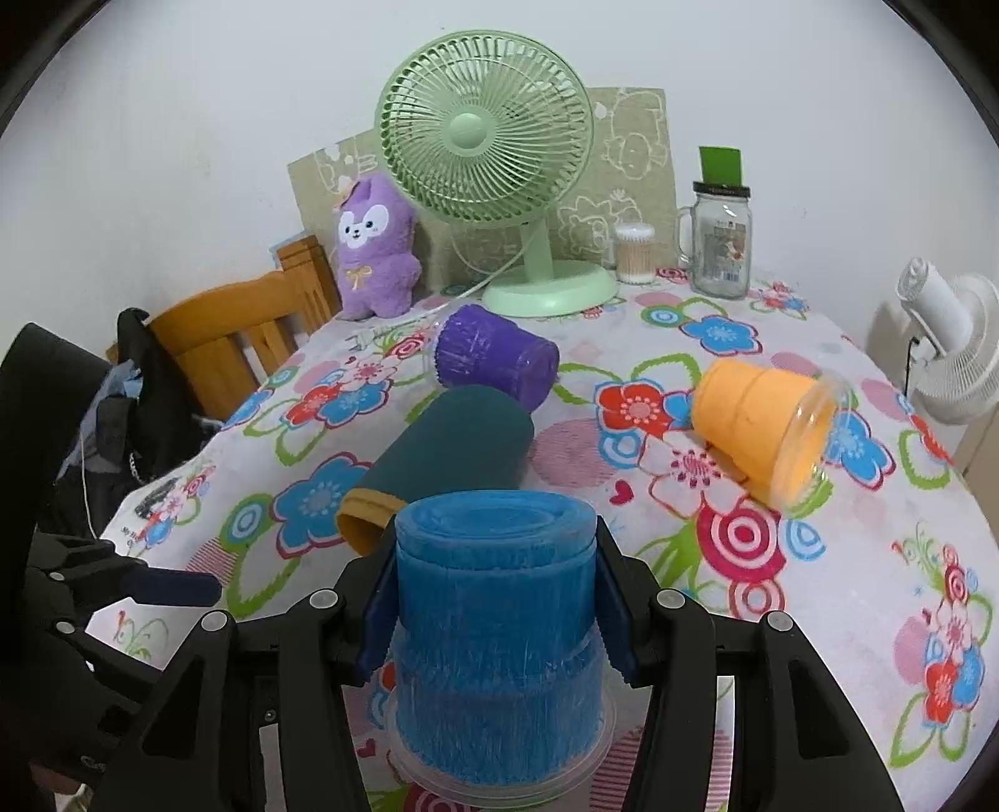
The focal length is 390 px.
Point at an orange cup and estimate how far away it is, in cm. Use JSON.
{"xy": [768, 418], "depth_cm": 15.1}
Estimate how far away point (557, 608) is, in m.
0.081
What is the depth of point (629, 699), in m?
0.118
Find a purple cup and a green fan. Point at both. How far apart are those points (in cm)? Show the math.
Purple cup: pixel (476, 348), depth ≈ 26.0 cm
Green fan: pixel (484, 117), depth ≈ 25.4 cm
Difference in the image plane ≈ 21.6 cm
Depth difference = 26.0 − 25.4 = 0.6 cm
Straight-line distance = √(difference in the image plane² + depth difference²) = √(21.6² + 0.6²) = 21.6 cm
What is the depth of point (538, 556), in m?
0.080
